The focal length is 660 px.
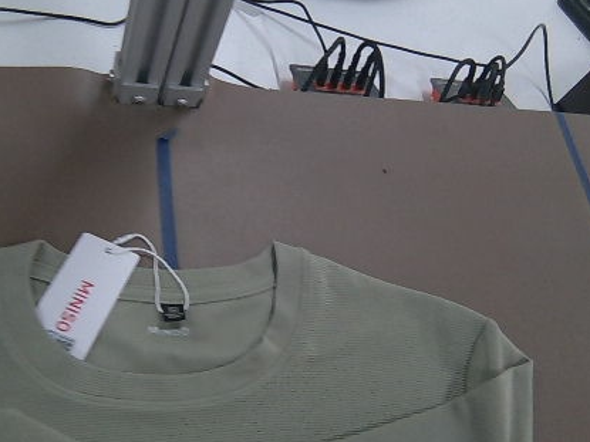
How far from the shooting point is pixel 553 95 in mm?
827

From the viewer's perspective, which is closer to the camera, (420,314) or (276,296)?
(276,296)

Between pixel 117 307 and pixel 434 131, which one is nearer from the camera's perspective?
pixel 117 307

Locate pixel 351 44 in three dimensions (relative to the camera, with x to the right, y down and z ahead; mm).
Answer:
(64, -199, 764)

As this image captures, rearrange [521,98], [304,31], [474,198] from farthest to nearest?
[521,98] > [304,31] > [474,198]

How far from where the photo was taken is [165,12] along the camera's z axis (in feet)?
1.426

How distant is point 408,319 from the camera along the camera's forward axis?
0.475 meters

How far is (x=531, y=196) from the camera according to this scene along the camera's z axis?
1.914 ft

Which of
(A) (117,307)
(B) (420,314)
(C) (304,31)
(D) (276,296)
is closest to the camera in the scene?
(A) (117,307)

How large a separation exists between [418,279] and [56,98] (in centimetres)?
29.4

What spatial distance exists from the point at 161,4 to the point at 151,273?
0.173 metres

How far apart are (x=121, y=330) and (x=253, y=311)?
0.088 metres

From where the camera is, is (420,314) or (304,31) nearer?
(420,314)

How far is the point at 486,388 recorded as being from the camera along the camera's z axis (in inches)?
18.40

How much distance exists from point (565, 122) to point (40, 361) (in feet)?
1.715

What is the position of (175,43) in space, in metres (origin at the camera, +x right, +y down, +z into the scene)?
(-0.082, -0.122, 0.459)

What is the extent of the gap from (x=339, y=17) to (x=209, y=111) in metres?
0.328

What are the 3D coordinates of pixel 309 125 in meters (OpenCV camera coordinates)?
(0.011, -0.077, 0.539)

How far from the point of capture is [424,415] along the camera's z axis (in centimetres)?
43.9

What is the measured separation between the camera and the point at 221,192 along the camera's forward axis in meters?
0.477

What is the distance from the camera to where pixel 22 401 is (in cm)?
35.7

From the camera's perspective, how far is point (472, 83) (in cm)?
73.9

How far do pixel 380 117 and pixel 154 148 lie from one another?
0.201 metres
